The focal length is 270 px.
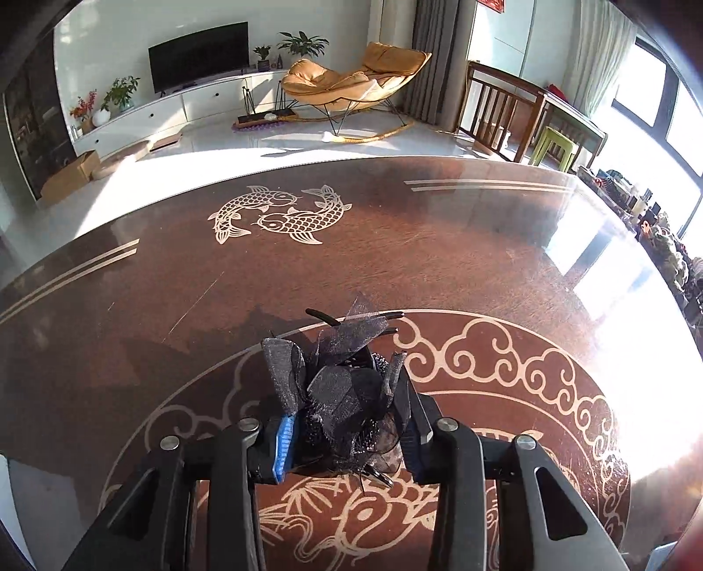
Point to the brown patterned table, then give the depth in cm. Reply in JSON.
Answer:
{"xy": [440, 246], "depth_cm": 19.8}

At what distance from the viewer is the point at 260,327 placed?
0.489 ft

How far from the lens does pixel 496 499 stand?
9.7cm

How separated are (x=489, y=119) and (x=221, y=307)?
2.232m

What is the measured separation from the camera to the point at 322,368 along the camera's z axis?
10.8cm

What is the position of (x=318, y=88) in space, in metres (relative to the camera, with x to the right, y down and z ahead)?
(-0.146, -1.214, 1.157)

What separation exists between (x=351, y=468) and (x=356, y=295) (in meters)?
0.102

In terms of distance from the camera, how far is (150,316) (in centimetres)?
14.7

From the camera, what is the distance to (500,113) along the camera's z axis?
4.355ft

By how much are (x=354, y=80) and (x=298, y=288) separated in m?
1.446

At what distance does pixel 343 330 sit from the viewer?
0.406ft

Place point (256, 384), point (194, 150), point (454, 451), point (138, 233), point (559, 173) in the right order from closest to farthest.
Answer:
1. point (454, 451)
2. point (256, 384)
3. point (138, 233)
4. point (559, 173)
5. point (194, 150)

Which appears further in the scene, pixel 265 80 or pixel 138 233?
pixel 265 80

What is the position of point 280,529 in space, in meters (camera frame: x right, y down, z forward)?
(-0.029, 0.102, 0.089)

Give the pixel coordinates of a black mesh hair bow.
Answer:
(338, 382)

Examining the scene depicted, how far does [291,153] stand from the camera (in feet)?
4.396

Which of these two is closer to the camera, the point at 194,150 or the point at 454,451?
the point at 454,451

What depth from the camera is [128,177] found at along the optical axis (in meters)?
1.305

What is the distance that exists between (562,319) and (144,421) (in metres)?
0.297
